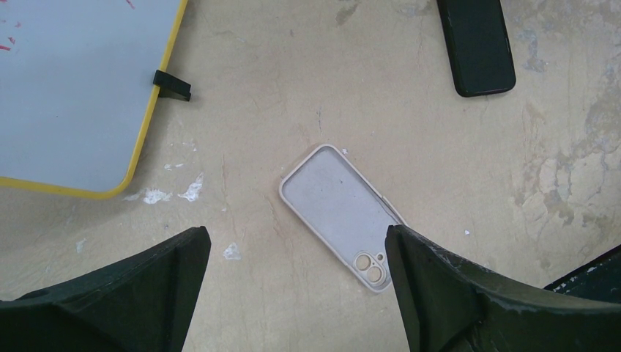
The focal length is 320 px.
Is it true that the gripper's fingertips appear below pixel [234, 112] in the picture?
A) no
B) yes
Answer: B
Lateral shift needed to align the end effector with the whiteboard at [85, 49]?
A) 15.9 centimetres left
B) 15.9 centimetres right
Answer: A
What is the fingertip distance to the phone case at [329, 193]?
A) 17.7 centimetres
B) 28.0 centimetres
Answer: A
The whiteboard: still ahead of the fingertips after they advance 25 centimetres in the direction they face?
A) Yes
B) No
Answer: B
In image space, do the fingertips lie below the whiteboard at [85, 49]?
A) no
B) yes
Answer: B
